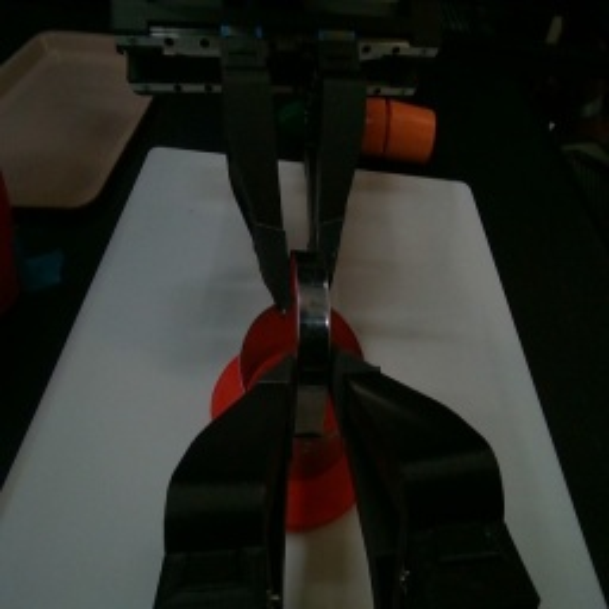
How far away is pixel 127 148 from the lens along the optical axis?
12.31 inches

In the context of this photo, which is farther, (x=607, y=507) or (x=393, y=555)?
(x=607, y=507)

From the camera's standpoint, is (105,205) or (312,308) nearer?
(312,308)

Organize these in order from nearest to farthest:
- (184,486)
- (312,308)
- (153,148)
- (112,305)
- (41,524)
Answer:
(184,486) < (312,308) < (41,524) < (112,305) < (153,148)

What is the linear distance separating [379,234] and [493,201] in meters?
0.114

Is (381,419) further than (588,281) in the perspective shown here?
No

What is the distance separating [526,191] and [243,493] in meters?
0.348

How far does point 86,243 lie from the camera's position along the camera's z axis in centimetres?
25.8

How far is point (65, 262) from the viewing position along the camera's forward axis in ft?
0.813

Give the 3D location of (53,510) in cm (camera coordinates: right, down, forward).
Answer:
(-11.6, 7.1, 17.0)

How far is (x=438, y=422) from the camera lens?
85mm

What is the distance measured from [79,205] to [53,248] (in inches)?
1.18

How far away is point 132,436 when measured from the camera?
0.190 m

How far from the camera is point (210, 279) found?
0.249m

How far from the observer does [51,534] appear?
0.165 metres

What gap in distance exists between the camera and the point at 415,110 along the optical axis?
327 millimetres

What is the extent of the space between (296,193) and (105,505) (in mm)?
208

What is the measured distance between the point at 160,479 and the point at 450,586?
0.501ft

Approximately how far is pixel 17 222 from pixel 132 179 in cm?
8.1

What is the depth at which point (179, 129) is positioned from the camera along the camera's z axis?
1.118 ft

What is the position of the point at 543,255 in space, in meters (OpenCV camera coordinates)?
(0.186, -0.029, 0.286)

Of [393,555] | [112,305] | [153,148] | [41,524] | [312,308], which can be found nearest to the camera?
[393,555]

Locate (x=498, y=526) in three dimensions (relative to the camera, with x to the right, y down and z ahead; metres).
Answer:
(0.038, 0.032, 0.071)
